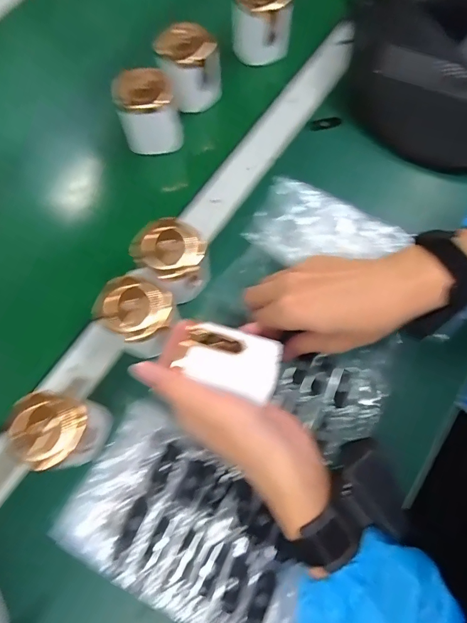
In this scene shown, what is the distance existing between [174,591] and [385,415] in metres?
0.23

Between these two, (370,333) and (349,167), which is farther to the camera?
(349,167)

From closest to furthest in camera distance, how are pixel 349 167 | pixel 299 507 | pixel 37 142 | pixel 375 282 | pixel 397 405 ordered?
pixel 299 507 < pixel 375 282 < pixel 397 405 < pixel 349 167 < pixel 37 142

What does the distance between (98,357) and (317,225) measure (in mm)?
254

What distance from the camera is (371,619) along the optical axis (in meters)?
0.25

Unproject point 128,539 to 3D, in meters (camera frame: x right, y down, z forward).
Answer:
(-0.083, 0.180, 0.320)

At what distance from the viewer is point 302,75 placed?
0.52 meters

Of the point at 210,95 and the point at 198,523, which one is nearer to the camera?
the point at 198,523

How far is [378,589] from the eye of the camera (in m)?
0.27

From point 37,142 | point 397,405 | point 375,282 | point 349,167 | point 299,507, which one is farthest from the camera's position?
point 37,142

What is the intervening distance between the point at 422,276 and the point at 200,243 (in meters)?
0.19

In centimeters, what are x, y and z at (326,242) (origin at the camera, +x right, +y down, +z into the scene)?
(9.2, -6.9, 40.3)

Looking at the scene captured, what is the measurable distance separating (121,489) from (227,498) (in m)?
0.09

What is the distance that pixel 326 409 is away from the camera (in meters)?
0.38

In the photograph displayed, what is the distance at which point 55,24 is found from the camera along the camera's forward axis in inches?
31.28

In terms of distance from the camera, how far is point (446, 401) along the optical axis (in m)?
0.40

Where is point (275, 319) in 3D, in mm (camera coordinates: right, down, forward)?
(35, 7, 338)

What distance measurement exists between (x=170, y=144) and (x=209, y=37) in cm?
12.3

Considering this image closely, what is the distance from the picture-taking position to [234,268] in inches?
16.63

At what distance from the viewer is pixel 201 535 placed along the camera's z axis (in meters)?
0.32

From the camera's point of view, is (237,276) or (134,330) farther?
(237,276)

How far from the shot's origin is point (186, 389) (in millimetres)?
283

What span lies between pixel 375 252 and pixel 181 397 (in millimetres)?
236
